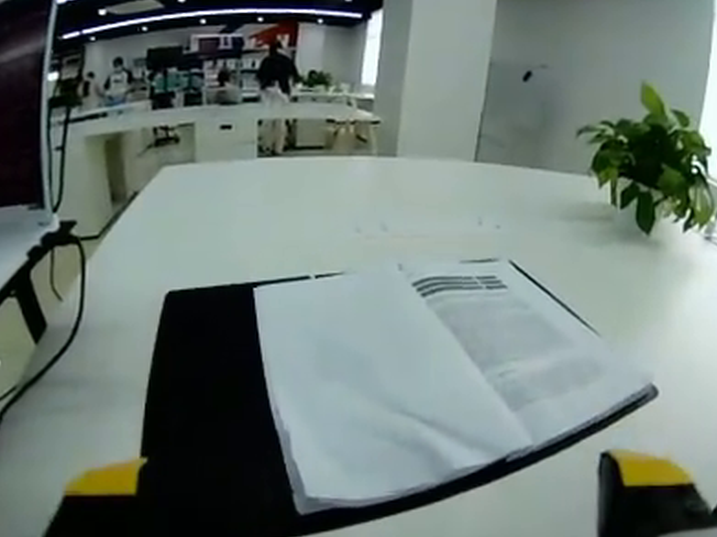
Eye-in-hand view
Am I right that the spot at (683, 123) is closer to the camera than the spot at (428, 10), or not?
yes
Of the white pillar at (430, 30) and the spot at (574, 215), is the latter farther from the camera?
no
Please determine how far apart the spot at (448, 420) and the white pillar at (430, 30) are. Tell me briefly.
Roughly 2980 millimetres in a straight line.
Can you see whether the spot at (448, 420) or the spot at (703, 217) is farther from the camera? Tell me briefly.
the spot at (703, 217)
Compute the depth of the spot at (132, 435) in camera coordinates. Tell me briefly.
253 millimetres from the camera.
Camera distance of the spot at (629, 288)? Answer in a sentence.
Its depth is about 527 millimetres.
How far is the spot at (428, 10) to the spot at (629, 288)? Tell me briefly.
About 2747 millimetres.
